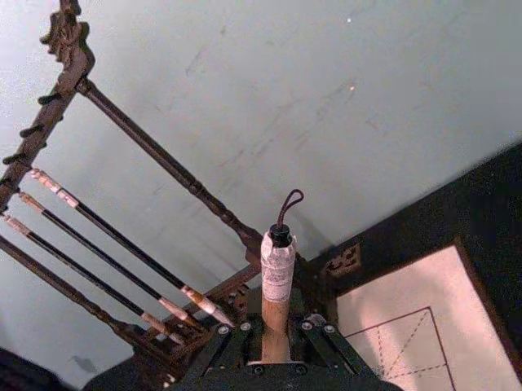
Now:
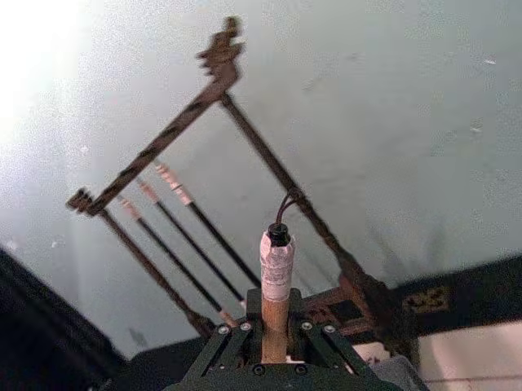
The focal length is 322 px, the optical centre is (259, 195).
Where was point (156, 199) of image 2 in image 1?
[41, 208]
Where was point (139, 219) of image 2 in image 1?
[29, 233]
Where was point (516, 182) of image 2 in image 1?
[397, 133]
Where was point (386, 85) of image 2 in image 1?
[261, 55]
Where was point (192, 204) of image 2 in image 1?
[81, 206]
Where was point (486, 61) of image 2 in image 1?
[345, 19]
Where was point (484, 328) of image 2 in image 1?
[388, 274]
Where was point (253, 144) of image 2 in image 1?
[125, 131]
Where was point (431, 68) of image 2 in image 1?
[298, 31]
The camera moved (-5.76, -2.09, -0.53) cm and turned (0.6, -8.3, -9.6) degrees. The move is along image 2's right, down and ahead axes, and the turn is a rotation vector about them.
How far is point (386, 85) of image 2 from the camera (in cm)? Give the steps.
In image 1: (261, 55)
Lens distortion: small
With the camera's turn undone = (261, 55) rotated by (-0.6, 8.3, 9.6) degrees = (331, 63)
Shift in x = 331 - 386 = -55 px
Pixels from centre = 331 - 259 = 72 px
Depth = (focal length * move right - pixels from centre * move ahead) / shift = (322 * (-5.76) - 72 * (-0.53)) / (-55) = (-1854.72 - (-38.16)) / (-55) = -1816.56 / (-55) = 33.0 cm
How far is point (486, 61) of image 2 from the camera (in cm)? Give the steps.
In image 1: (345, 19)
Lens distortion: small
With the camera's turn undone = (345, 19) rotated by (-0.6, 8.3, 9.6) degrees = (427, 35)
Shift in x = 427 - 486 = -59 px
Pixels from centre = 427 - 259 = 168 px
Depth = (focal length * move right - pixels from centre * move ahead) / shift = (322 * (-5.76) - 168 * (-0.53)) / (-59) = (-1854.72 - (-89.04)) / (-59) = -1765.68 / (-59) = 29.9 cm
